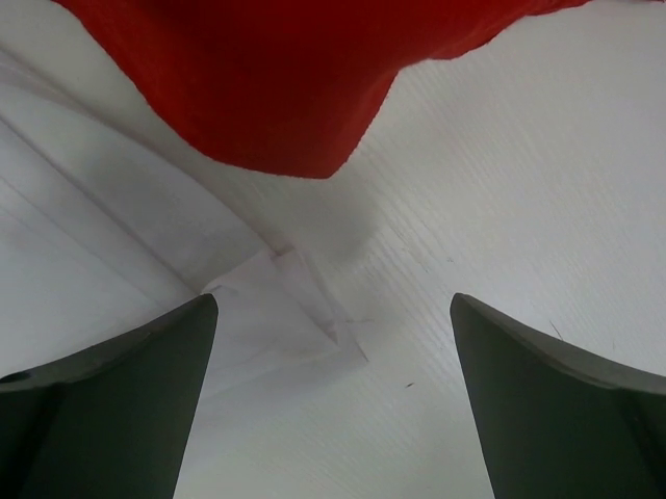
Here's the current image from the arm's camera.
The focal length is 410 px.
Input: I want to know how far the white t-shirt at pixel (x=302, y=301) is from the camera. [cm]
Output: Its depth is about 20.4 cm.
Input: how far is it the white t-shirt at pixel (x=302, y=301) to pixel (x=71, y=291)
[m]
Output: About 0.109 m apart.
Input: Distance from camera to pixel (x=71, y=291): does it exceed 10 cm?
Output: yes
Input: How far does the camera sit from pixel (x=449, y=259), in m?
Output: 0.214 m, roughly.
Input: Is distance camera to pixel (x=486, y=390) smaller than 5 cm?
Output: no
